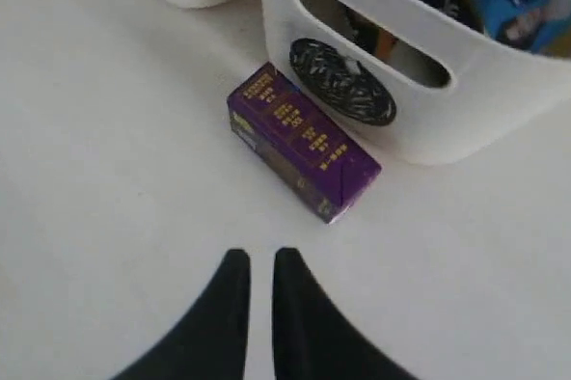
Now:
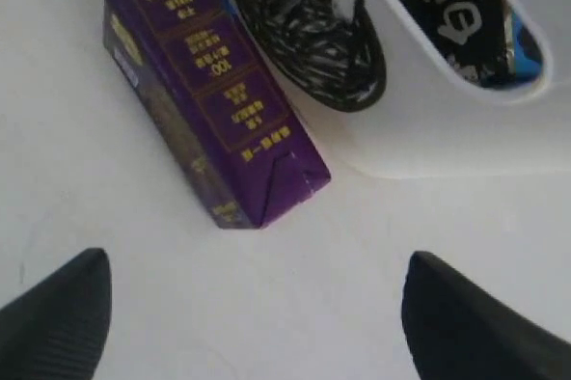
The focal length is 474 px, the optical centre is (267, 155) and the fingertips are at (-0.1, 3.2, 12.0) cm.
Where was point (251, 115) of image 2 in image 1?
[320, 143]
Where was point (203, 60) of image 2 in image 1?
[286, 120]
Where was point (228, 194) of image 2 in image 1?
[318, 193]
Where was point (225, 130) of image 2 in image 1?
[307, 156]
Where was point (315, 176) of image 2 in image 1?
[371, 170]
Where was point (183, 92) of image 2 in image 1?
[279, 141]
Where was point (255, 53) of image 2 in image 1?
[316, 107]
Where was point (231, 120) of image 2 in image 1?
[309, 149]
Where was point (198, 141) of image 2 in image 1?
[294, 167]
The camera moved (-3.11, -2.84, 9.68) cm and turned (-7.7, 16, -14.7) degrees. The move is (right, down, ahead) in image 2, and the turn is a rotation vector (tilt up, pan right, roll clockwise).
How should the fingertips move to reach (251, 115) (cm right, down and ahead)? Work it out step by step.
Same point in image 1: (320, 143)
Lens distortion: small
Corrected for the turn = (320, 143) rotated by (7.7, -16, 14.7) degrees = (197, 76)
Shift in x = 197 - 251 = -54 px
Pixels from centre = 197 - 267 = -70 px
Depth = (focal length * move right - pixels from centre * move ahead) / shift = (474 * (-3.11) - (-70) * 9.68) / (-54) = (-1474.14 - (-677.6)) / (-54) = -796.54 / (-54) = 14.8 cm
Right of the camera = (x - centre x) * depth / focal length = (251 - 267) * 14.8 / 474 = -0.5 cm
Down from the camera = (y - centre y) * depth / focal length = (115 - 155) * 14.8 / 474 = -1.2 cm
Offset = (right, down, depth) - fingertips = (-0.5, -1.2, 14.8) - (-0.1, 3.2, 12.0) = (-0.4, -4.4, 2.8) cm
Between the fingers? no
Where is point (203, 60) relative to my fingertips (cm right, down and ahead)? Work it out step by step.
Same point in image 1: (286, 120)
Lens distortion: small
Corrected for the turn = (286, 120) rotated by (7.7, -16, 14.7) degrees = (169, 42)
Shift in x = 169 - 203 = -34 px
Pixels from centre = 169 - 267 = -98 px
Depth = (focal length * move right - pixels from centre * move ahead) / shift = (474 * (-3.11) - (-98) * 9.68) / (-34) = (-1474.14 - (-948.64)) / (-34) = -525.5 / (-34) = 15.5 cm
Right of the camera = (x - centre x) * depth / focal length = (203 - 267) * 15.5 / 474 = -2.1 cm
Down from the camera = (y - centre y) * depth / focal length = (60 - 155) * 15.5 / 474 = -3.1 cm
Offset = (right, down, depth) - fingertips = (-2.1, -3.1, 15.5) - (-0.1, 3.2, 12.0) = (-2.0, -6.3, 3.5) cm
Between the fingers? no
